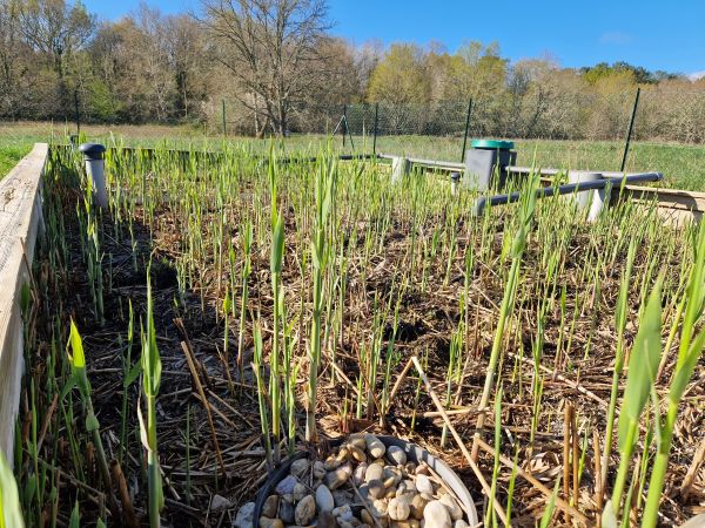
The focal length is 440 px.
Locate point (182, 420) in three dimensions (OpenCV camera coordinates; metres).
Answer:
(-0.42, 0.39, 1.08)

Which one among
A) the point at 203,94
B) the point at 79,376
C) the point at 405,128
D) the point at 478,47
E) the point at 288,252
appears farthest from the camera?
the point at 478,47

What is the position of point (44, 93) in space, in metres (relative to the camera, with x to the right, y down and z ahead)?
(-13.19, -7.31, 18.73)

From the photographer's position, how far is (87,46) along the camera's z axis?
26781 millimetres

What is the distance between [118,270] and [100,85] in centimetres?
2554

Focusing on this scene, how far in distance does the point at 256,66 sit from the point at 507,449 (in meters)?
19.2

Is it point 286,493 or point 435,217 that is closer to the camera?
point 286,493

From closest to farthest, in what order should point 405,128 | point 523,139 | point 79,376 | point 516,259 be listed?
point 79,376 → point 516,259 → point 405,128 → point 523,139

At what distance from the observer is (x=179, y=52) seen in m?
27.8

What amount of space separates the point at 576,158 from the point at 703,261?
9201 millimetres

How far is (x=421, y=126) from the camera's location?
12.2 metres

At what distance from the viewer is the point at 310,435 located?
0.90 m

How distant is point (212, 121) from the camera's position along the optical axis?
18.9m

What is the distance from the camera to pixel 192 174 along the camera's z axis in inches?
99.1

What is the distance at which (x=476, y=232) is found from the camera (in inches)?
81.6

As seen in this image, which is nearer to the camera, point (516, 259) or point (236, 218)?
point (516, 259)

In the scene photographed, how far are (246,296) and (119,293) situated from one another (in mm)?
811

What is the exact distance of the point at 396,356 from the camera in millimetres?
1290

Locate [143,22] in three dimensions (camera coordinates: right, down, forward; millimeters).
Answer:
(-13231, -15318, 27797)

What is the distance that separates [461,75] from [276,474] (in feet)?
109

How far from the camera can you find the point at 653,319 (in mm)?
360

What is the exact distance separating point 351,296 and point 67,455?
96cm

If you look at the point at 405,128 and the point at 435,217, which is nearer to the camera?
the point at 435,217
